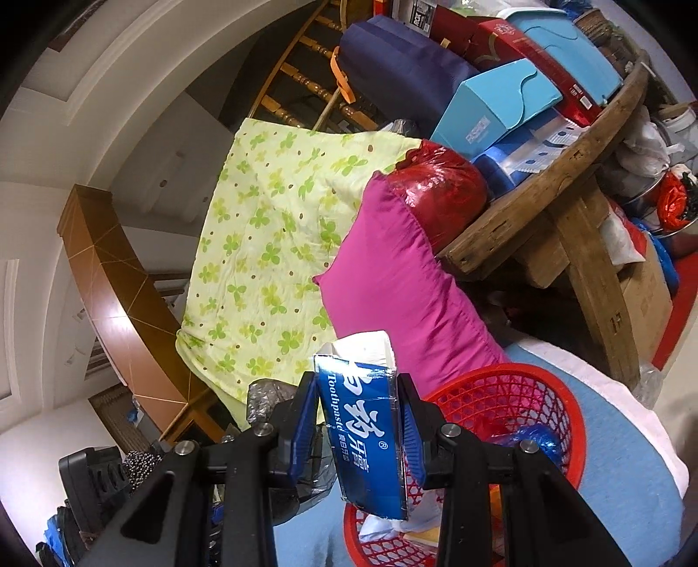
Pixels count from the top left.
- Which sits in front relative to the camera, the blue toothpaste box at pixel <366, 432> or pixel <453, 108>?
- the blue toothpaste box at pixel <366, 432>
- Checking: how far is pixel <317, 151> from my camera right now?
- 80.2 centimetres
- Estimate the camera's range to pixel <265, 295>.
- 117.2 centimetres
- which of pixel <124, 281> and pixel <526, 166> does the camera see from farther away
- pixel <124, 281>
- Given pixel <150, 362> and pixel <163, 247>, return the one closer to the camera.
- pixel <150, 362>
